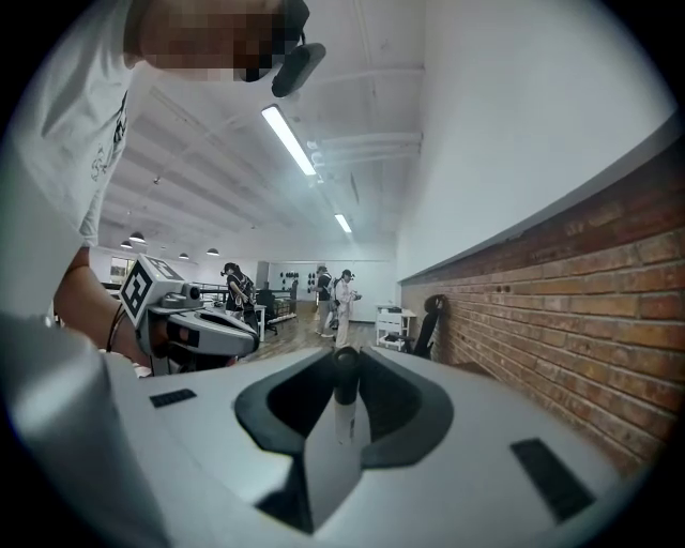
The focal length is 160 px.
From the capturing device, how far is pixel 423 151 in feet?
4.718

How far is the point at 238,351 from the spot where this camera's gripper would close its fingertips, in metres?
0.123

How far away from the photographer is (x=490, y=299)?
71.8 centimetres

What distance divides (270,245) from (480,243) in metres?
5.259

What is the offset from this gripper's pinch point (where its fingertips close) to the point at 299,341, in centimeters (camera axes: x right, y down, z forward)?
(-101.6, 152.3, 319.7)

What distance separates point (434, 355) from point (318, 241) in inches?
166.40

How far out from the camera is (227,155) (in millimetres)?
2146

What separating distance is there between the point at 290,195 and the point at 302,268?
7.411 ft

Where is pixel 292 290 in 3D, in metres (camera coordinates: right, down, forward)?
(-1.683, 0.647, 4.964)

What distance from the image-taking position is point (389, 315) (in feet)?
7.268

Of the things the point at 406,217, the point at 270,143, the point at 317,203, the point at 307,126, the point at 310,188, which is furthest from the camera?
the point at 317,203

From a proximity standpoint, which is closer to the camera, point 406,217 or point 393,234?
point 406,217

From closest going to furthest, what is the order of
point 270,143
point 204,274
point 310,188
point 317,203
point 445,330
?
point 445,330, point 270,143, point 310,188, point 317,203, point 204,274

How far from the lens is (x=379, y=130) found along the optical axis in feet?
5.693

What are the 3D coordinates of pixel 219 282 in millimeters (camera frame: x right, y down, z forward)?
(-4283, 403, 4689)

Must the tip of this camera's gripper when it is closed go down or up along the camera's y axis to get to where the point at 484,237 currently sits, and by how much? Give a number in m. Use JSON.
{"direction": "up", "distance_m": 0.207}

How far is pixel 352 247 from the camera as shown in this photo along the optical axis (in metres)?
4.883

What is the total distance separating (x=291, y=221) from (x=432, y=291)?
4.449m

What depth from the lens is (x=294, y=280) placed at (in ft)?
16.384

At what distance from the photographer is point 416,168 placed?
71.32 inches

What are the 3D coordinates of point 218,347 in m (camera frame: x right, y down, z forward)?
(-0.132, 0.080, 0.133)

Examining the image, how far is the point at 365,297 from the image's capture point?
4.825m

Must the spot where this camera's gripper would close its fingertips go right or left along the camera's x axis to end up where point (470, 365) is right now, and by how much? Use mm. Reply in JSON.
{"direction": "right", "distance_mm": 751}

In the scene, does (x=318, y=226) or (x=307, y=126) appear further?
(x=318, y=226)

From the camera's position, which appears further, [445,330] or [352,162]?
[352,162]

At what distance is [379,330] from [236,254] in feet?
16.763

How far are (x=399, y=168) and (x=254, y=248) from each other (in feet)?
15.526
